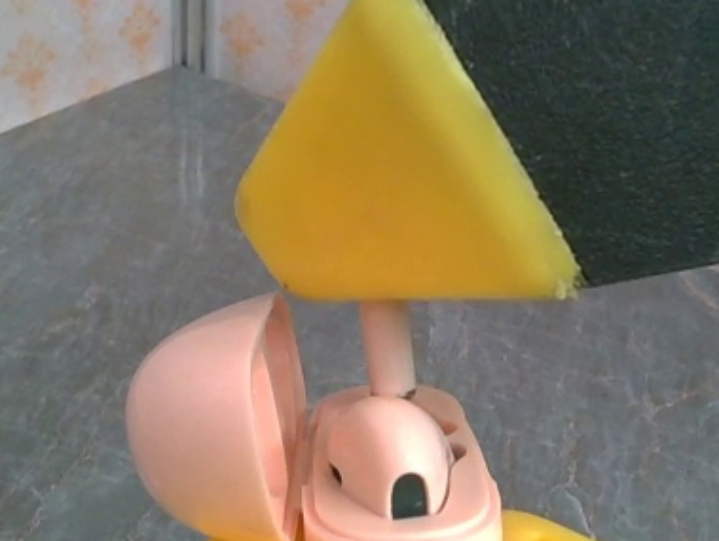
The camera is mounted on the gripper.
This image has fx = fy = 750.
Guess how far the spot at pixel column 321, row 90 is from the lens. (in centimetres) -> 7.3
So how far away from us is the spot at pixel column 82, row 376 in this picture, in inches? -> 17.4
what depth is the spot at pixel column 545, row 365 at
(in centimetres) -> 50.5
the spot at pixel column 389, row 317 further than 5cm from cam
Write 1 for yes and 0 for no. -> 1
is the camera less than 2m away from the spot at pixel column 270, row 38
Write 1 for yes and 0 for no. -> 1
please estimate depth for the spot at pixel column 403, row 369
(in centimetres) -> 8.2
